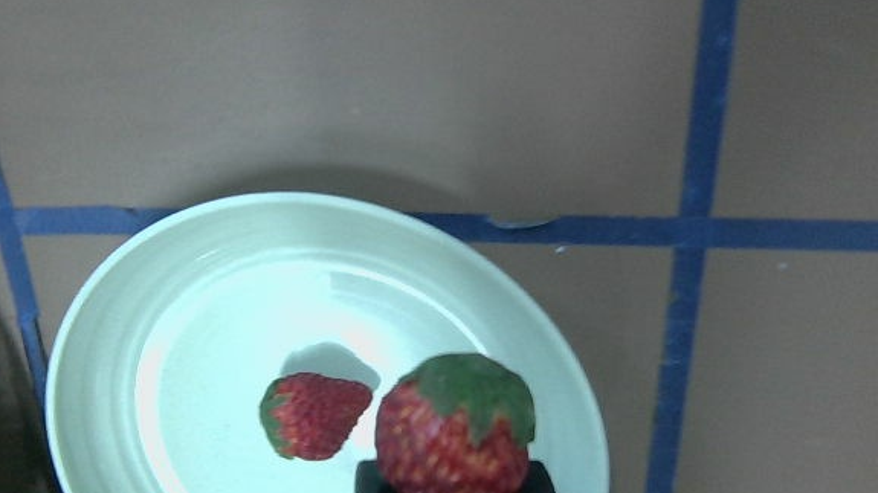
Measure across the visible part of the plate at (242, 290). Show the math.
Actual size ≈ 17.3 cm
Opposite edges: (47, 423), (562, 337)
Apparent size = √((562 - 47)² + (423 - 337)²) = 522 px
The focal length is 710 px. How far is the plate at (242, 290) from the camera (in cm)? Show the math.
Depth = focal length · actual size / apparent size = 710 · 17.3 / 522 = 23.5 cm
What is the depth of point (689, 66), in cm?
19.9
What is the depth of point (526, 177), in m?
0.217
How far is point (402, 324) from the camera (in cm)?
23.3
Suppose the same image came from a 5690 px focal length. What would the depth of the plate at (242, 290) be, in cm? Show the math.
Depth = focal length · actual size / apparent size = 5690 · 17.3 / 522 = 188.6 cm
